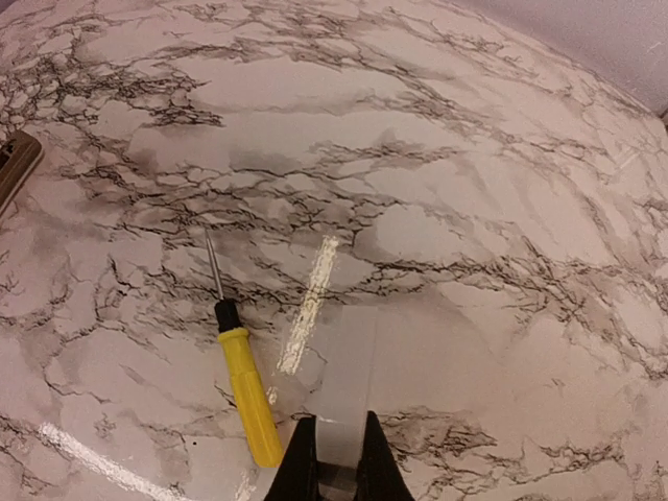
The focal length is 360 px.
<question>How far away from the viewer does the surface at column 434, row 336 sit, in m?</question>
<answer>The depth is 0.221 m.</answer>
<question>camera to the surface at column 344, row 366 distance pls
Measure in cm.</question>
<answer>Roughly 20.9 cm.</answer>
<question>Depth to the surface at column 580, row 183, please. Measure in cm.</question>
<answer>Looks like 28.8 cm.</answer>
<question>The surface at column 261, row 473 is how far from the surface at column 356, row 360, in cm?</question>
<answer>Around 9.0 cm.</answer>
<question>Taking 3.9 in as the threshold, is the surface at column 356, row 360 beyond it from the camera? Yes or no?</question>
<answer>Yes</answer>
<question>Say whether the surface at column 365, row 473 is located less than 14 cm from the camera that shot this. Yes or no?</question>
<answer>Yes</answer>
